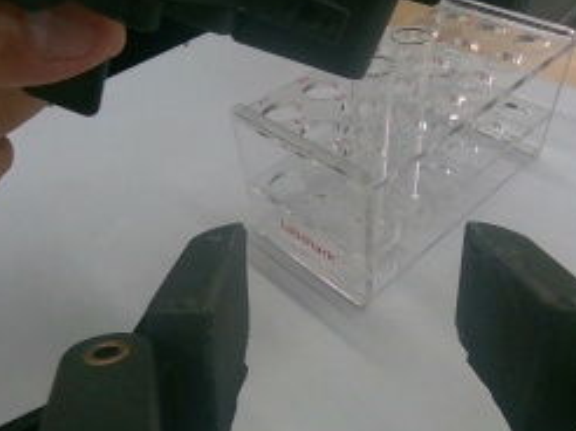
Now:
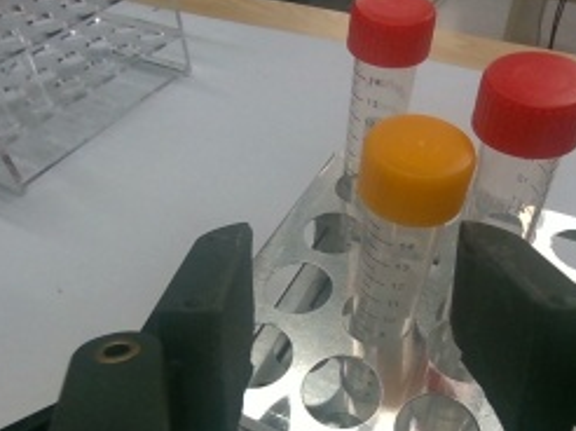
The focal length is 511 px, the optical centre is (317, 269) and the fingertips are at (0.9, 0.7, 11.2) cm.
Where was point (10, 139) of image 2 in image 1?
[379, 247]
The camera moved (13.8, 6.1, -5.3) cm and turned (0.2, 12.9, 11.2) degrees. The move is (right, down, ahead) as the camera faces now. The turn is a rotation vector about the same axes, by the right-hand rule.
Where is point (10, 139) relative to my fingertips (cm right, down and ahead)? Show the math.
Match in image 1: (379, 247)
Lens distortion: small
Without the rotation = (379, 247) rotated by (-0.2, -12.9, -11.2) degrees = (259, 248)
Parallax in x = 259 − 10 = 249 px
Pixels from centre = 259 − 317 = -58 px
Depth = (focal length × move right − pixels from centre × move ahead) ÷ parallax = (511 × 13.8 − (-58) × (-5.3)) ÷ 249 = (7051.8 − 307.4) ÷ 249 = 6744.4 ÷ 249 = 27.1 cm
Right of the camera ≈ -16.5 cm
Down from the camera ≈ -7.0 cm
From the fingertips = (right, down, depth) − fingertips = (-16.5, -7.0, 27.1) − (0.9, 0.7, 11.2) = (-17.4, -7.7, 15.9) cm
Between the fingers? no
